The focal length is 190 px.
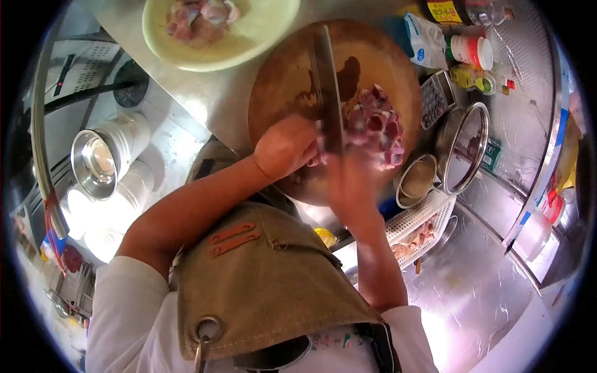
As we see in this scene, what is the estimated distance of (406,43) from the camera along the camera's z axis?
308mm

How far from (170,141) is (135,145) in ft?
0.936

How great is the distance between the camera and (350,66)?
305mm

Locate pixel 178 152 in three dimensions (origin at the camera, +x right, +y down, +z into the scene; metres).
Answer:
(-0.772, -0.188, 1.042)

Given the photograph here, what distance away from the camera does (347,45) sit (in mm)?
281

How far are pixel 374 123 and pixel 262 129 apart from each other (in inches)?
8.06

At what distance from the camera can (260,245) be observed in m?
0.196

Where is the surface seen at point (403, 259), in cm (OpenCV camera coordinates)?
(45.6, 34.0, 69.9)

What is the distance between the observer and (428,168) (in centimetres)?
53.0

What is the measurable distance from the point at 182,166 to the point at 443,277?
216.7 centimetres

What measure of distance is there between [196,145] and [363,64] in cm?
105.3

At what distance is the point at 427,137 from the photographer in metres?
0.511

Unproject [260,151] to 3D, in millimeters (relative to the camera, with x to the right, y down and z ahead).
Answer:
(-60, -46, 292)

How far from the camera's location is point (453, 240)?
1.104 m

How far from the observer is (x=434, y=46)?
0.340 m

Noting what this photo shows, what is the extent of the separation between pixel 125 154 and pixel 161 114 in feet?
1.143

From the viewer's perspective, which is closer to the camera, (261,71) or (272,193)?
(261,71)

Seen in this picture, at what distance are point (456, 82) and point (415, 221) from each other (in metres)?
0.511

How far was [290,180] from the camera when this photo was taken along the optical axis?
39.0 centimetres
